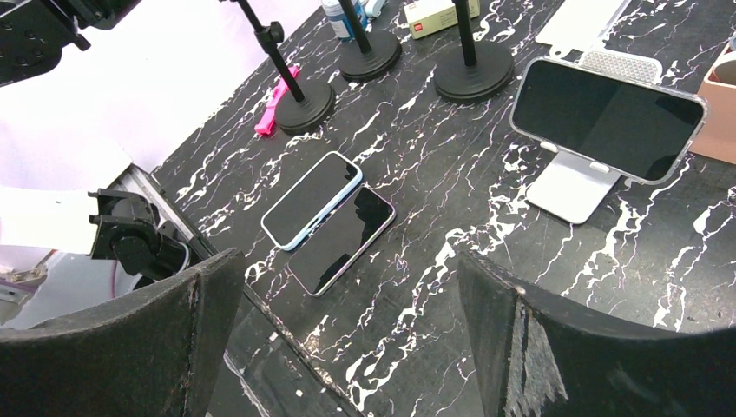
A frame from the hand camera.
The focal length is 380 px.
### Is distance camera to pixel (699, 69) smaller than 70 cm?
yes

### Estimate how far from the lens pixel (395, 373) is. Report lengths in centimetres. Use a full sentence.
The distance between the camera and pixel (395, 373) comes out to 37.7 cm.

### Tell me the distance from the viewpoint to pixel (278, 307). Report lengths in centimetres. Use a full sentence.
The range from the camera to pixel (278, 307) is 46.6 cm.

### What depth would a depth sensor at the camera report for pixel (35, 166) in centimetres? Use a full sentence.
In camera coordinates, pixel (35, 166) has a depth of 64.2 cm.

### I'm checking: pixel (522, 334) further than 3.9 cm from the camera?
yes

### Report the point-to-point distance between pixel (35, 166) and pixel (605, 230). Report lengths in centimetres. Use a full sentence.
Measured point to point, pixel (35, 166) and pixel (605, 230) are 86.1 cm apart.

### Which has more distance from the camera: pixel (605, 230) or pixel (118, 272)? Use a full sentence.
Seen from the camera, of pixel (118, 272) and pixel (605, 230) the further one is pixel (118, 272).

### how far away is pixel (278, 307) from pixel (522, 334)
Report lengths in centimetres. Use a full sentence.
The actual distance between pixel (522, 334) and pixel (278, 307) is close to 41.5 cm.

